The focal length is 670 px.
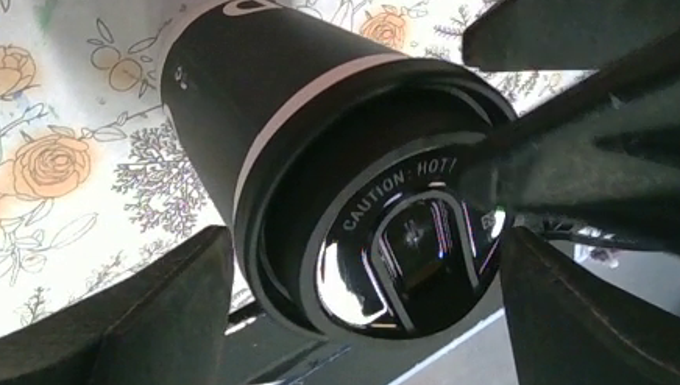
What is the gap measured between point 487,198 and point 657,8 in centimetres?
8.0

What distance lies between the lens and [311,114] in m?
0.162

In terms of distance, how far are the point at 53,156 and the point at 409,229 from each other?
14.7 cm

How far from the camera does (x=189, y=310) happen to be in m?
0.118

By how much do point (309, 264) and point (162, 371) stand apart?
5.9 cm

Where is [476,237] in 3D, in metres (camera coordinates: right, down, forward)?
(0.036, 0.012, 0.178)

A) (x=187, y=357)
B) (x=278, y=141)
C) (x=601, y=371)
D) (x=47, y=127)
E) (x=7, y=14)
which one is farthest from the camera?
(x=47, y=127)

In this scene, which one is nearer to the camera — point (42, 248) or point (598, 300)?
point (598, 300)

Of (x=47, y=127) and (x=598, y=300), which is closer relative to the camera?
(x=598, y=300)

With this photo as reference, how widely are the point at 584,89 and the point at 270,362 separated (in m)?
0.279

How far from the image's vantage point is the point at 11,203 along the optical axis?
0.249 meters

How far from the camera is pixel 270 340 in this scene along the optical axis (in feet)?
1.195

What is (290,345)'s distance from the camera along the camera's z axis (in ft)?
1.234

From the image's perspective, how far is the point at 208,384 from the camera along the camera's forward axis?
0.133m

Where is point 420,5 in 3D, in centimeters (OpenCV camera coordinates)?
(3.7, -8.7, 30.4)

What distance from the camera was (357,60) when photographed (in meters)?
0.176

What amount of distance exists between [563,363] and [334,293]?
7.6 centimetres

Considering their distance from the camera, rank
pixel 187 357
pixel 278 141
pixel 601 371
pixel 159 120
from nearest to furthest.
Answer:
1. pixel 601 371
2. pixel 187 357
3. pixel 278 141
4. pixel 159 120

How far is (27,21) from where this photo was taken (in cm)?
21.9

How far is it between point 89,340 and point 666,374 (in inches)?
2.59

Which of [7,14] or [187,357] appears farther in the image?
[7,14]

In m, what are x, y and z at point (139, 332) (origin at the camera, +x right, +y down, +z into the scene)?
(-0.027, 0.019, 0.094)

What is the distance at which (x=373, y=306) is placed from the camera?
17.4 centimetres
